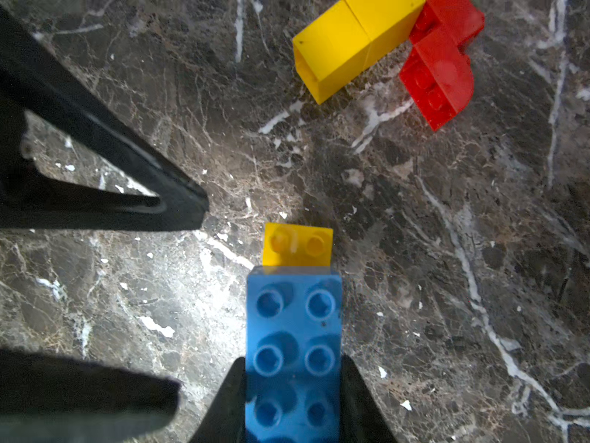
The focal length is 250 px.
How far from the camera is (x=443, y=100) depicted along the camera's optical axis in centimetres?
16.1

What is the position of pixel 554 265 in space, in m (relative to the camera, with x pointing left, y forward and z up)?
(-0.180, 0.177, -0.029)

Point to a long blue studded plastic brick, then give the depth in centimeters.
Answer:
[293, 307], 7.9 centimeters

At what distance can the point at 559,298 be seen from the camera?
0.177 metres

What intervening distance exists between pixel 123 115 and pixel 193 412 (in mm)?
234

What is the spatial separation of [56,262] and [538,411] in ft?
1.284

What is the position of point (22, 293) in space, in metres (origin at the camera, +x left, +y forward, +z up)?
(0.240, 0.210, -0.059)

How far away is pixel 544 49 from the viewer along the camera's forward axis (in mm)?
178

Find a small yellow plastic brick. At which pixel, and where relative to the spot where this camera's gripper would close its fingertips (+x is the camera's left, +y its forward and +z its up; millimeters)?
(297, 246), offset (-3, 19, 42)

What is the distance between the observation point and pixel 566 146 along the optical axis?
0.580ft

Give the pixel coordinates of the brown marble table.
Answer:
[474,230]

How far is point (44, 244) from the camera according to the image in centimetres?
20.9

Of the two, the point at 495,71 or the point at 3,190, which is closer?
the point at 3,190

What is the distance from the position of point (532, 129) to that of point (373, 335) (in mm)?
175

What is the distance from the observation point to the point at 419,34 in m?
0.175

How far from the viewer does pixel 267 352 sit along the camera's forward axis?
7.8cm

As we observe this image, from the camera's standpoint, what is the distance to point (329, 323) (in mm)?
79

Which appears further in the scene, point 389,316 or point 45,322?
point 45,322

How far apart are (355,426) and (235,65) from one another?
0.219m
